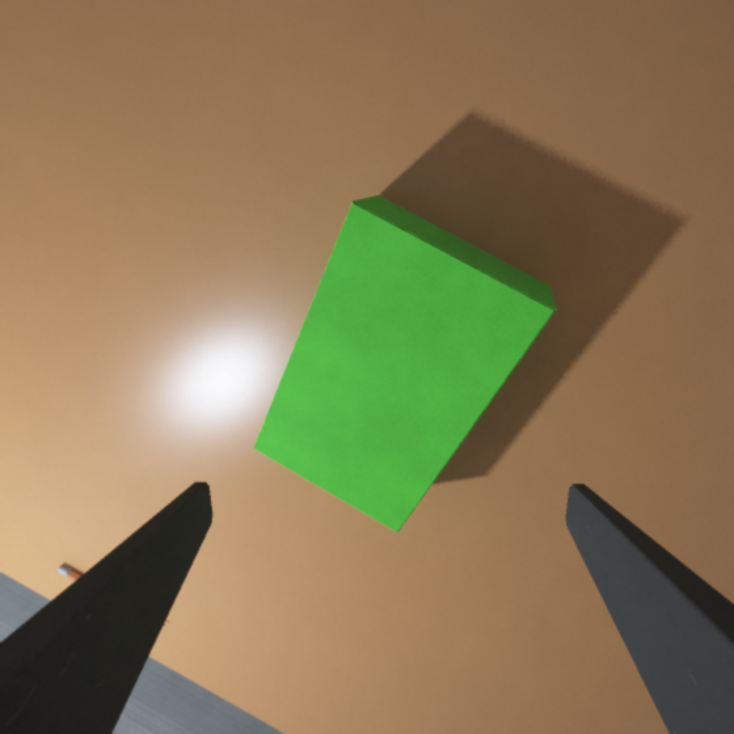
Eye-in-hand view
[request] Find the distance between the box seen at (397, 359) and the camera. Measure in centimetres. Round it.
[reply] Looks like 20 cm.
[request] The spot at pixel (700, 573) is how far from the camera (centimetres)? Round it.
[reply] About 25 cm from the camera.
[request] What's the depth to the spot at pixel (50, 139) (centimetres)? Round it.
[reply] 26 cm or so.
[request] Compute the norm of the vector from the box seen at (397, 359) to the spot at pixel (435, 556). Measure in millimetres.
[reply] The distance is about 157 mm.
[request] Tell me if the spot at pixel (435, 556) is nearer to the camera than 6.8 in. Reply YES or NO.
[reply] NO
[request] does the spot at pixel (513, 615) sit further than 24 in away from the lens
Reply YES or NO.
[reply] NO
